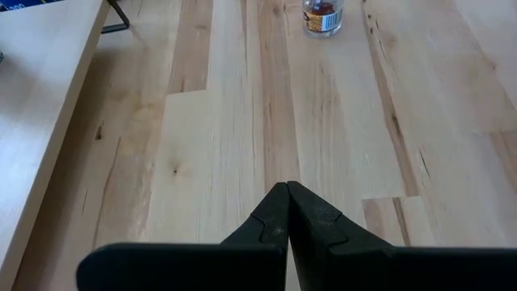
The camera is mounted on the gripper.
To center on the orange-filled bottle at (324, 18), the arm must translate right.
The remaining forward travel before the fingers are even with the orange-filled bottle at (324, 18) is 7 inches.
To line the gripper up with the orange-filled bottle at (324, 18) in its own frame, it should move 2 inches right and 3 inches up.
